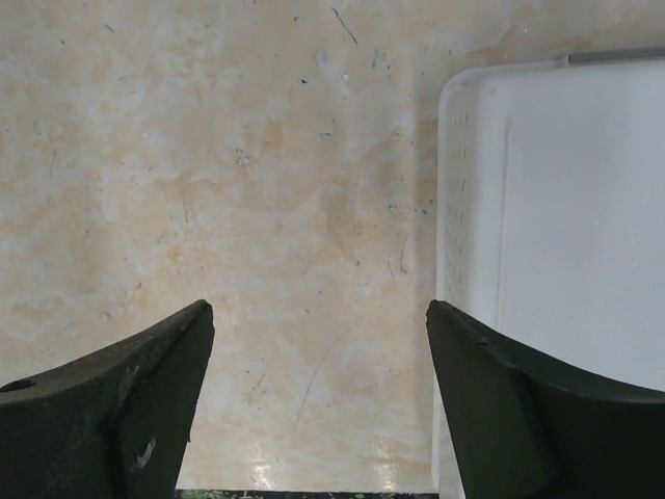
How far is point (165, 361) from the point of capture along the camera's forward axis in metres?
0.103

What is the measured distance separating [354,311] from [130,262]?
170 mm

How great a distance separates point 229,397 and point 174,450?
8.63 inches

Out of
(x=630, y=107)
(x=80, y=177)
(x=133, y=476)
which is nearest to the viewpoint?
(x=133, y=476)

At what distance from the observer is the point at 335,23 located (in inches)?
9.28

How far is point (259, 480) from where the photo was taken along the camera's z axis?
334mm

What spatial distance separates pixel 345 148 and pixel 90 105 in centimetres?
17.8

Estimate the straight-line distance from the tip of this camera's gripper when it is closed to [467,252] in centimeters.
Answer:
7.0

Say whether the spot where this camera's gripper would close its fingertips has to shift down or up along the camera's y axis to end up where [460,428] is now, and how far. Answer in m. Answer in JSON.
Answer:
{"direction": "down", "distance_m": 0.030}

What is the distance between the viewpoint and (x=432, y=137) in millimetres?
243

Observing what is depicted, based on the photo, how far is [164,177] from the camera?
27.9cm

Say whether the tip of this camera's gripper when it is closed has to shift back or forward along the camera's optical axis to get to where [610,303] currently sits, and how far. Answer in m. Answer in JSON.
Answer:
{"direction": "forward", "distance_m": 0.021}

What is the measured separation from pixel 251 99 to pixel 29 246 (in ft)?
0.704

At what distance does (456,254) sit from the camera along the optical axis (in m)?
0.258

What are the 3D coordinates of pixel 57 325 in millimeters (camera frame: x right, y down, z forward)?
(-224, 60, 329)

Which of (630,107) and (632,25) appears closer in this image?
(630,107)

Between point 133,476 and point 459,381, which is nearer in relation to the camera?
point 133,476

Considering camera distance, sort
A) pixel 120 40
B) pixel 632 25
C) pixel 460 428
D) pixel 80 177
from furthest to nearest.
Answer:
pixel 80 177 > pixel 120 40 > pixel 632 25 > pixel 460 428

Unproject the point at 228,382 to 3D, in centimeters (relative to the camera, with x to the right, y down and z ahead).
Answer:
(-8.0, 10.0, 31.3)

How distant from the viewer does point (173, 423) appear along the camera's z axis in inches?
4.28

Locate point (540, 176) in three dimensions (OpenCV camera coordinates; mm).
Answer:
(83, -31, 162)

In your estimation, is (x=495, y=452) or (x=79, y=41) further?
(x=79, y=41)

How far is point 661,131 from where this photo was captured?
0.151m

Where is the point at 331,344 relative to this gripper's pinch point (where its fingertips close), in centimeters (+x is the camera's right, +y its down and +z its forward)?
(0.3, 4.5, 14.0)

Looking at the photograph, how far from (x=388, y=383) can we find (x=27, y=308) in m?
0.296

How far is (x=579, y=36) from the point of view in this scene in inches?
8.52

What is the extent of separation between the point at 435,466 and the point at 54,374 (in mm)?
290
